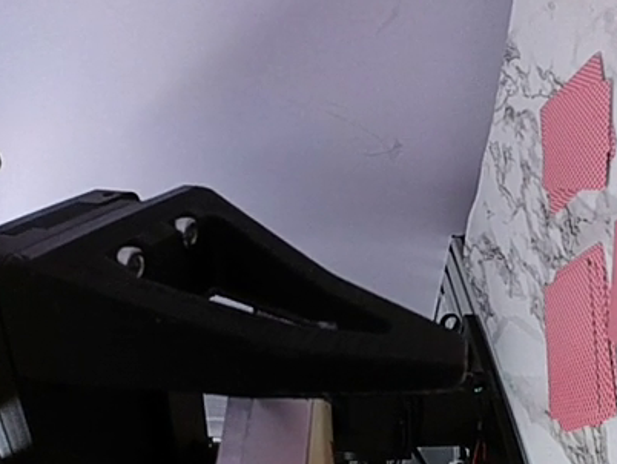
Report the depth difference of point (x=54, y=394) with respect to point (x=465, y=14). -36.7 cm
